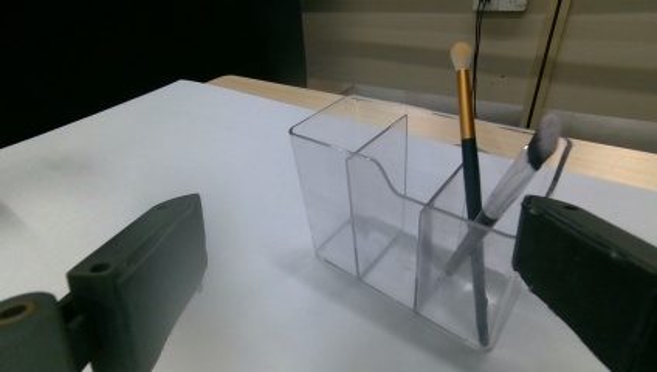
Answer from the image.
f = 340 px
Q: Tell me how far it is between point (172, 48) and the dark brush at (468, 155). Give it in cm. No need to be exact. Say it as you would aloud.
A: one hundred thirteen centimetres
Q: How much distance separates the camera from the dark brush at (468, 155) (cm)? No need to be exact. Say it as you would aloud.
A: seventeen centimetres
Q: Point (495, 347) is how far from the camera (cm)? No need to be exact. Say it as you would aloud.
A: eighteen centimetres
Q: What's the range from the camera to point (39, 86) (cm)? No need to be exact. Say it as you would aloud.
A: eighty-eight centimetres
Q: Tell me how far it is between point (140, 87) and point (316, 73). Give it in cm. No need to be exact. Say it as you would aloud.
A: one hundred four centimetres
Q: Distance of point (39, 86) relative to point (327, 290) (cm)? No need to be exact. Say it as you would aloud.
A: one hundred six centimetres
